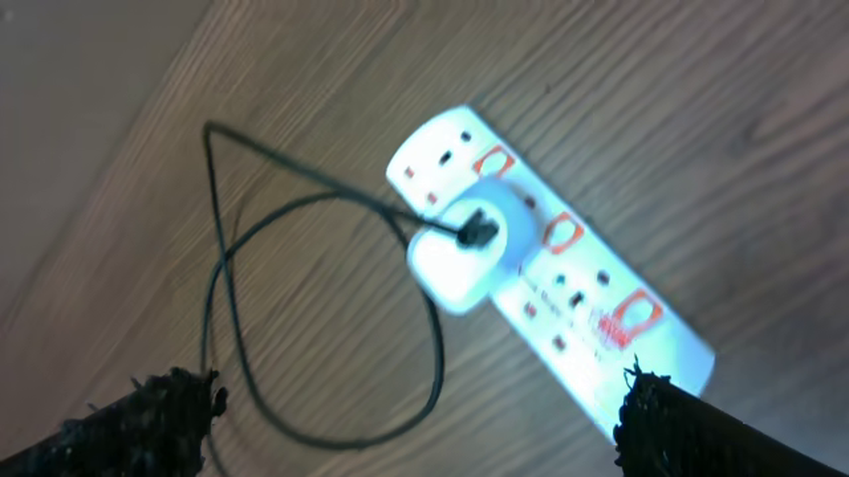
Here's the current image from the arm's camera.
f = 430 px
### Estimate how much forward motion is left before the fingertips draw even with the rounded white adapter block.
The rounded white adapter block lies ahead of the gripper tips, along the gripper axis, by 12.0 centimetres.

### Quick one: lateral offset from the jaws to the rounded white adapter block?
In the left-right direction, the rounded white adapter block is displaced from the claw by 1.8 centimetres right.

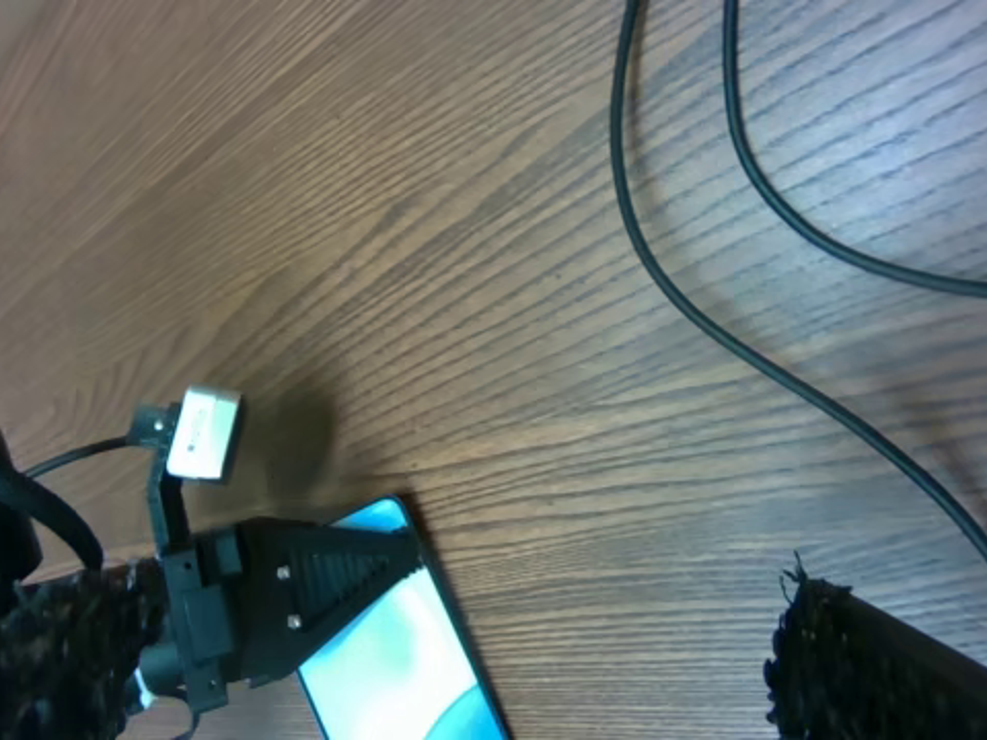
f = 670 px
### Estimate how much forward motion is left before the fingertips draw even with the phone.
The phone lies ahead of the gripper tips, along the gripper axis, by 16.6 centimetres.

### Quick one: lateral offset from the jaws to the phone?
In the left-right direction, the phone is displaced from the claw by 3.6 centimetres left.

